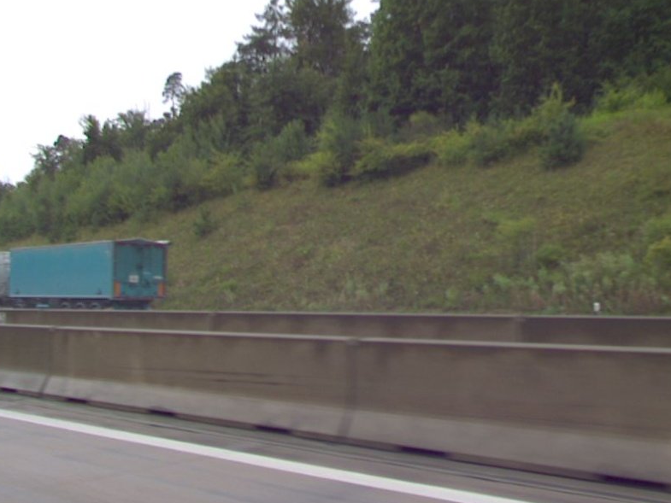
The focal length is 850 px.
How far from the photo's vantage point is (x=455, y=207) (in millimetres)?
43520

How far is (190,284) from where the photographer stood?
34443 millimetres

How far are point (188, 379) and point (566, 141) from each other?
113 feet

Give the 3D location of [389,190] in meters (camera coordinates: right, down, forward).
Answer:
(3.17, -3.50, 50.19)

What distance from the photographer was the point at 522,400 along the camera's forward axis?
7131 mm

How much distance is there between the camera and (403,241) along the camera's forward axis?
1692 inches

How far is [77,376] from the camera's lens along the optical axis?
39.3ft

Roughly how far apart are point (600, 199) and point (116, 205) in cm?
4643

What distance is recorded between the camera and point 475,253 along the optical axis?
38164mm

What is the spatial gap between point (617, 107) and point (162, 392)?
47981mm

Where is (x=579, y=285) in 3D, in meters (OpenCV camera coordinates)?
(9.23, 1.27, 32.05)

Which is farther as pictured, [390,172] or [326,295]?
[390,172]

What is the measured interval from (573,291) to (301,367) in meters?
25.1

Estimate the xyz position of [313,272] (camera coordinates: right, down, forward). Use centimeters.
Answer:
(-114, 109, 4449)

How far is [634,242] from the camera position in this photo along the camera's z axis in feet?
110

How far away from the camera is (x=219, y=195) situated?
212ft

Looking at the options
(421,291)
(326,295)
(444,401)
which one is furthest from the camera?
(326,295)

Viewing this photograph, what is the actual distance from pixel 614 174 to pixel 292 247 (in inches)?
735

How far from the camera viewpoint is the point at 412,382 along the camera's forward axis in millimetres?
7933

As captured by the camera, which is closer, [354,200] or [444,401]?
[444,401]

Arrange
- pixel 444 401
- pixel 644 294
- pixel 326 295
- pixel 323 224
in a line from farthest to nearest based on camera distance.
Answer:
pixel 323 224
pixel 326 295
pixel 644 294
pixel 444 401

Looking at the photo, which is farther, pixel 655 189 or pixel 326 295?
pixel 326 295

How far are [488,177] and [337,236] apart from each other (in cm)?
894
